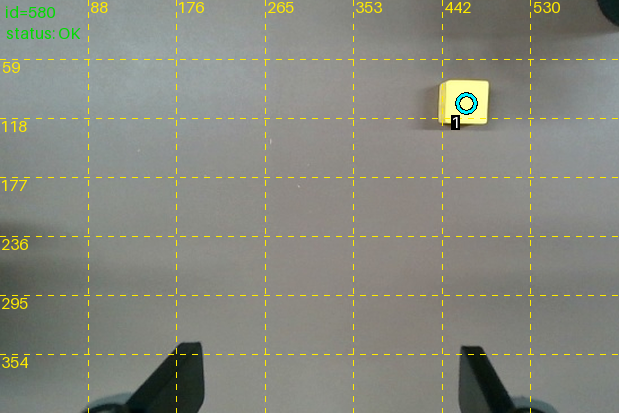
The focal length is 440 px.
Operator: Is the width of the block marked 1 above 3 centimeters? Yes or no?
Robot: Yes
